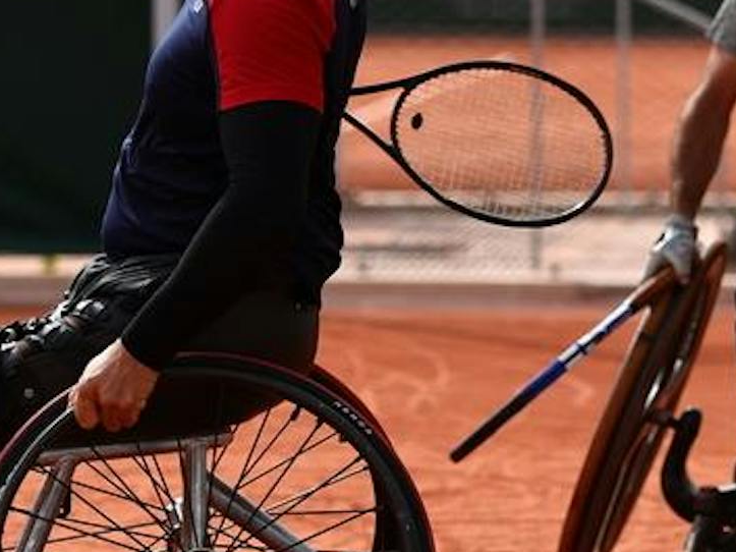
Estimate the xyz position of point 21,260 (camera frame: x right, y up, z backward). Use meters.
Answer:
(-1.46, 0.07, -14.37)

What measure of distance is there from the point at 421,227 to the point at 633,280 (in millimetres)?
1677

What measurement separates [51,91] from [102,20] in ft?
1.14

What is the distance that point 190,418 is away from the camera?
5.98m

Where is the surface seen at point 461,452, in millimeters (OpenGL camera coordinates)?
(186, -350, -6692)

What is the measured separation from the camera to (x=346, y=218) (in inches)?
606

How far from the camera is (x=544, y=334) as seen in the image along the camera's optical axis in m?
13.0

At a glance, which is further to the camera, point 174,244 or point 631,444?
point 631,444

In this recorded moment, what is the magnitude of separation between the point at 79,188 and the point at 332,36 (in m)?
7.68

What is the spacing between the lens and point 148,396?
5797 mm

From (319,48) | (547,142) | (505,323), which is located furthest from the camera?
(505,323)

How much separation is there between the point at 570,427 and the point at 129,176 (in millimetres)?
4952

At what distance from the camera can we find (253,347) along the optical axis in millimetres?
5992

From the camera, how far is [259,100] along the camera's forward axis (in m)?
5.70

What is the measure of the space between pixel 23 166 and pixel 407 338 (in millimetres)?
1781

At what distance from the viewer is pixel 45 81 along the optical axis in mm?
13509

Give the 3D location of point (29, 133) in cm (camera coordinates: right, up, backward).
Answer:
(-135, 57, -1351)

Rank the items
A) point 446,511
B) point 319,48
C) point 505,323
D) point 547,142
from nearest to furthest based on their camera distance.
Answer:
point 319,48
point 547,142
point 446,511
point 505,323

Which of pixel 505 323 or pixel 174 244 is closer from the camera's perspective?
pixel 174 244

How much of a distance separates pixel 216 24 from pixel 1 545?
1.00 meters

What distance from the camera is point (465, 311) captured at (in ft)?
44.7

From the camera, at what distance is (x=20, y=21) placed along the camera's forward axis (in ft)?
44.4

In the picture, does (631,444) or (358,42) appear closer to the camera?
(358,42)
